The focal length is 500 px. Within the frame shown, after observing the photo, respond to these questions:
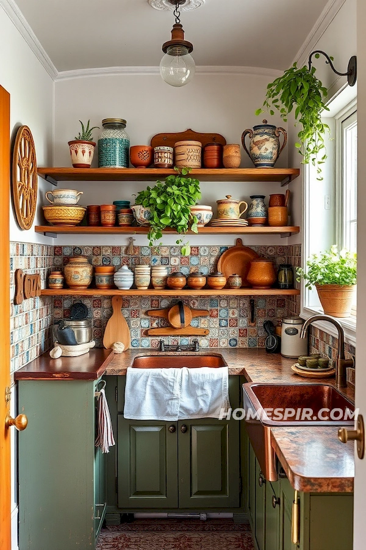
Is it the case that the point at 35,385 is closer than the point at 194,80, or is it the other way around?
the point at 35,385

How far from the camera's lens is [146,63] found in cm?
313

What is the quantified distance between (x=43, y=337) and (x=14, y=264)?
2.26ft

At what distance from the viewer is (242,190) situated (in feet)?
10.8

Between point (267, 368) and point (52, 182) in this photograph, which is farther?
point (52, 182)

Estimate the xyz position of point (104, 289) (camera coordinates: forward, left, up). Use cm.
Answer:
(302, 47, -9)

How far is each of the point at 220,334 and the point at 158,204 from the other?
3.26 feet

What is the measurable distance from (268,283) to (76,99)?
5.63ft

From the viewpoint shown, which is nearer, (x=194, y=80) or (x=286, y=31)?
(x=286, y=31)

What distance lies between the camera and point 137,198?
2922 millimetres

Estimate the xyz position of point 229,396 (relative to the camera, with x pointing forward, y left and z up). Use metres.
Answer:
(2.75, -0.25, -0.67)

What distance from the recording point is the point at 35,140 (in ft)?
9.39

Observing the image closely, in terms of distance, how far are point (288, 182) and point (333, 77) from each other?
2.87ft

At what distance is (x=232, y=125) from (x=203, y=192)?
472mm

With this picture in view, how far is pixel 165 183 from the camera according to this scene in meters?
3.15

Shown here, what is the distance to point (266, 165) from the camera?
2971mm

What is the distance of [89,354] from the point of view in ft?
9.73

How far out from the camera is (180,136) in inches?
127

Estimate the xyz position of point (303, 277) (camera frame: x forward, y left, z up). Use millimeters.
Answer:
(2672, -644, -11)

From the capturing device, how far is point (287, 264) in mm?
3164

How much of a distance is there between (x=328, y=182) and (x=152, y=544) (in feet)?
7.04
